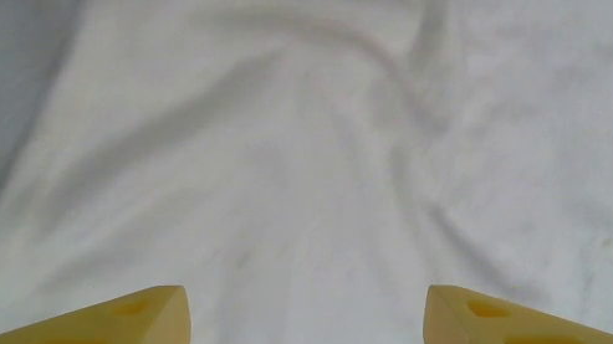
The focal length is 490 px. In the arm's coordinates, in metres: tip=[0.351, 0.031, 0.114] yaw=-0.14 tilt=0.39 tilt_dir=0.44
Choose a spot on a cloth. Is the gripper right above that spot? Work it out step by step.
Cloth: pixel (253, 140)
Going straight down, the gripper lands at: (219, 161)
Gap right in the image ≈ 0.013 m
Gap up in the image ≈ 0.007 m
Image right, in the arm's axes = (cos(yaw), sin(yaw)) = (cos(-0.14), sin(-0.14)) = (0.990, -0.140)
Image up, in the arm's axes = (-sin(yaw), cos(yaw)) = (0.140, 0.990)
Move = gap right × image right + gap up × image up = 0.013 × (0.990, -0.140) + 0.007 × (0.140, 0.990) = (0.014, 0.005) m
Goal = tip + move = (0.351, 0.031) + (0.014, 0.005) = (0.365, 0.036) m
Length of the move = √(0.014² + 0.005²) = 0.015 m
Lined up (within 0.02 m)? 0.015 < 0.02, so yes
